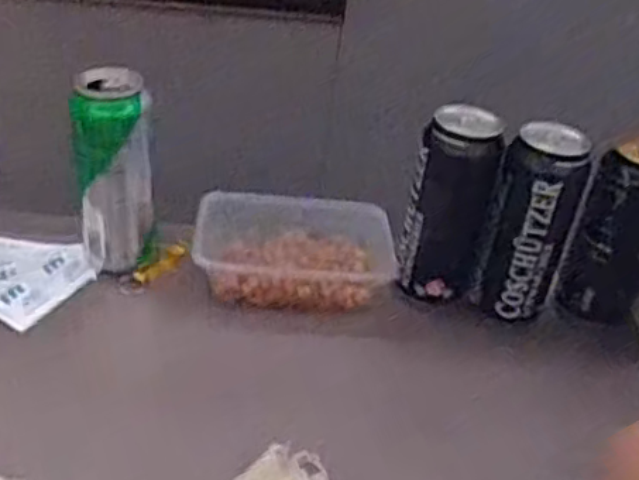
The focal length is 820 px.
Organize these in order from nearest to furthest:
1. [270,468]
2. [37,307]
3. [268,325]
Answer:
[270,468], [37,307], [268,325]

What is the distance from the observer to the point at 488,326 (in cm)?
70.7

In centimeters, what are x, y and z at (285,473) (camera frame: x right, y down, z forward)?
(-2.2, 15.5, 54.1)

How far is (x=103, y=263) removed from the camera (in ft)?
2.294

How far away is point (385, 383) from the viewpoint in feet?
2.378

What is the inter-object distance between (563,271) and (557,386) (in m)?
0.099

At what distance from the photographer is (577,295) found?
714mm

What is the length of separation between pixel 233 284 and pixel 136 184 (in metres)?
0.116

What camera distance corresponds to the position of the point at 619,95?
776mm

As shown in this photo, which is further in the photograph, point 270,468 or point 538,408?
point 538,408

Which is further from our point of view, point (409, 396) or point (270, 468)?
point (409, 396)

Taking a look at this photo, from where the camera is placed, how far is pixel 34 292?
26.31 inches

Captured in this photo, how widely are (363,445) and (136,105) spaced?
0.349m

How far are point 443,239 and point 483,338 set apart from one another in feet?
0.321

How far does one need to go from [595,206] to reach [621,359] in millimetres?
135

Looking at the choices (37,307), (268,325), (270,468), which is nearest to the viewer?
(270,468)

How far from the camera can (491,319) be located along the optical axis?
704 mm

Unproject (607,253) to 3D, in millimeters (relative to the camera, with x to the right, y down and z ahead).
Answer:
(239, 11, 692)

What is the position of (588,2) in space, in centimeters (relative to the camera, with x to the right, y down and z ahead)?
(26.5, -23.4, 81.9)

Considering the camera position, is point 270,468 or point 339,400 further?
point 339,400

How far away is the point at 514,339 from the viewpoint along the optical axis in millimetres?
708

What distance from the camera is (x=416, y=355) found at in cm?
72.3

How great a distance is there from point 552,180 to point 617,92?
21.5 centimetres
